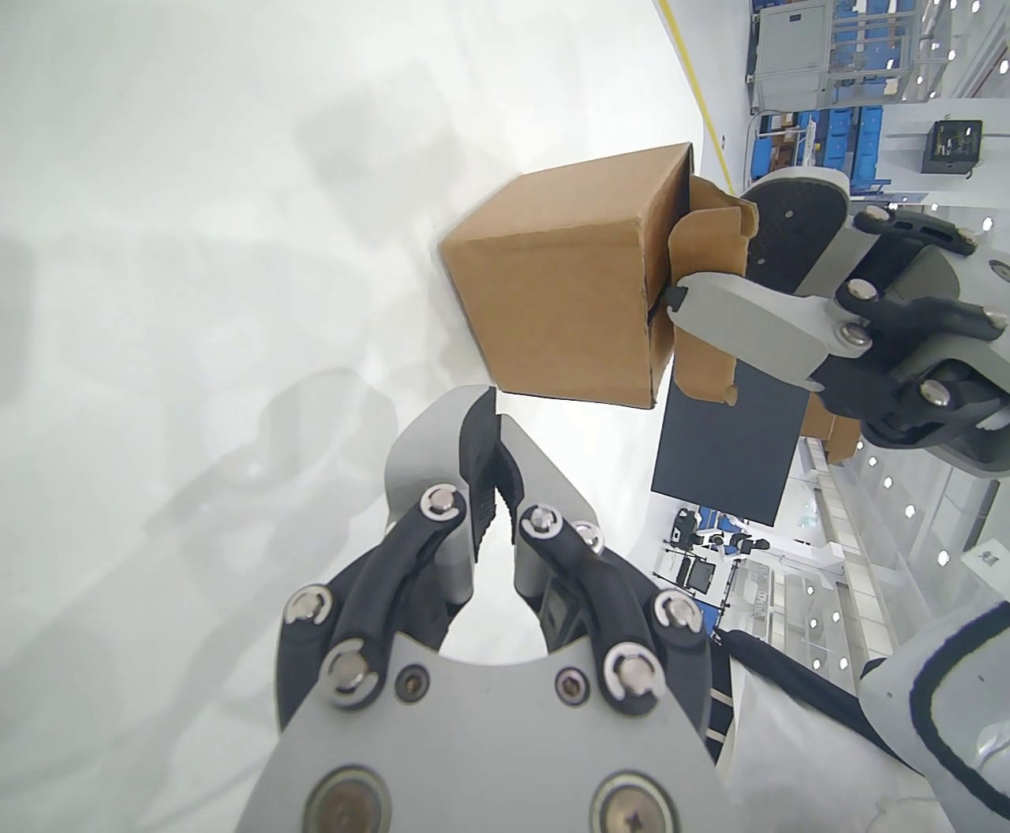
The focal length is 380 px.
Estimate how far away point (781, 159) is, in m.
5.02
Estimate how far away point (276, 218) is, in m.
0.10
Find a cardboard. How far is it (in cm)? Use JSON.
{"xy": [559, 270], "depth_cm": 13.3}
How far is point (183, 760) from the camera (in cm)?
10.3
